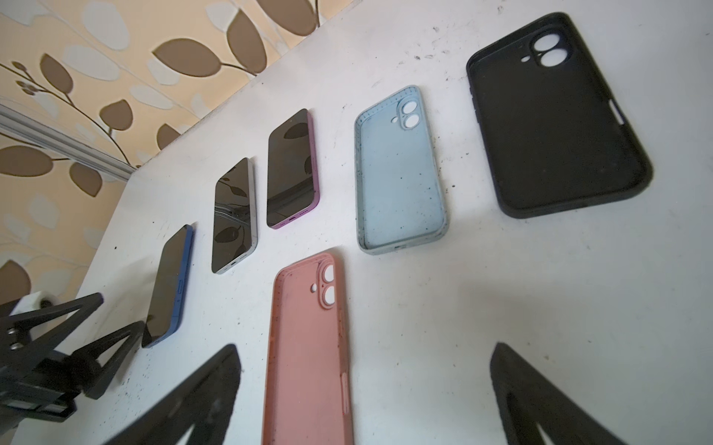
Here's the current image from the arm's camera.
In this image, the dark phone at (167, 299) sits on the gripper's left.
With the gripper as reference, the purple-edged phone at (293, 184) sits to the left.
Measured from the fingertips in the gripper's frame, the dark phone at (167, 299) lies 25.5 cm to the left, 14.7 cm down and 18.5 cm forward.
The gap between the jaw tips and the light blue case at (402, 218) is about 12.3 cm.
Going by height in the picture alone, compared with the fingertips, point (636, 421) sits lower.
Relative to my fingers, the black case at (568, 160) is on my right.
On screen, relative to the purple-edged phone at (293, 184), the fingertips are lower.
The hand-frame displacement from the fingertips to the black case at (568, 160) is 12.8 cm to the right, 4.7 cm up and 9.2 cm forward.
